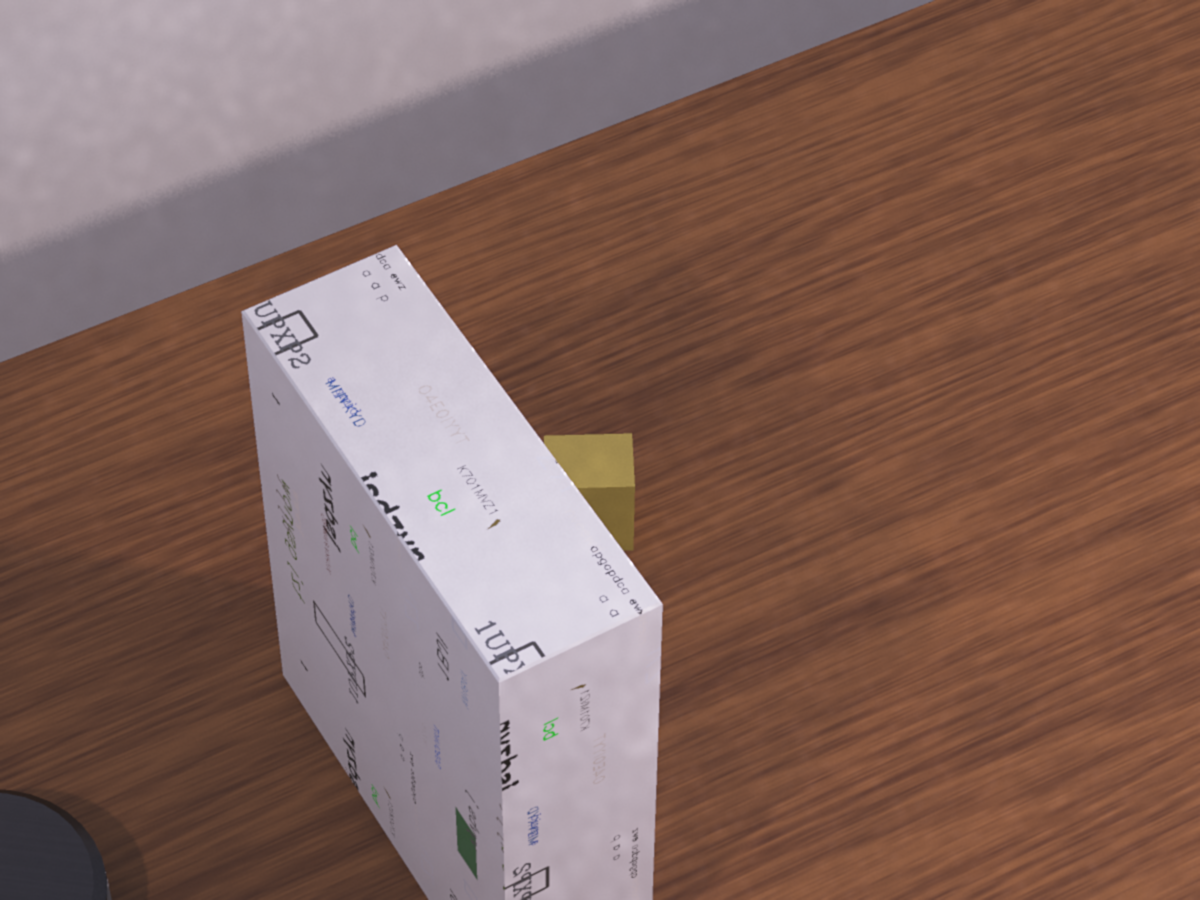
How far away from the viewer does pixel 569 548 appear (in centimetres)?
103.4

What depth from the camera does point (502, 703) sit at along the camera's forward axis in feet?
3.325

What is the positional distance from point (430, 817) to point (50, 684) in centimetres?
18.0

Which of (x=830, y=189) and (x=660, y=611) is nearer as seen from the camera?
(x=660, y=611)

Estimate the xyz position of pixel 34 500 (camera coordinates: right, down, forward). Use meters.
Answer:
(-0.211, 0.019, 1.298)

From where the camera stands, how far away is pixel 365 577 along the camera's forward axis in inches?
42.90

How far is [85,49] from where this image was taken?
4.873 feet

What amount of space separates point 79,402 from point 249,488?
0.260ft

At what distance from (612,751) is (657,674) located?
0.034 meters

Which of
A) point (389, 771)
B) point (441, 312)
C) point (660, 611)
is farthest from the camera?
point (389, 771)

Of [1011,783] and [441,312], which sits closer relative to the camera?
[441,312]

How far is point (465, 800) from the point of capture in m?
1.092

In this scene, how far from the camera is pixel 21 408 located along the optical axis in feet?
4.348

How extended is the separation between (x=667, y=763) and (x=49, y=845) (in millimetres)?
219

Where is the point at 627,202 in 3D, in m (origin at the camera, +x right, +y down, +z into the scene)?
(0.011, -0.099, 1.393)

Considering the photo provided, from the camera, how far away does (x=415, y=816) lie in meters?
1.159

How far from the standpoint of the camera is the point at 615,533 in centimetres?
127.6

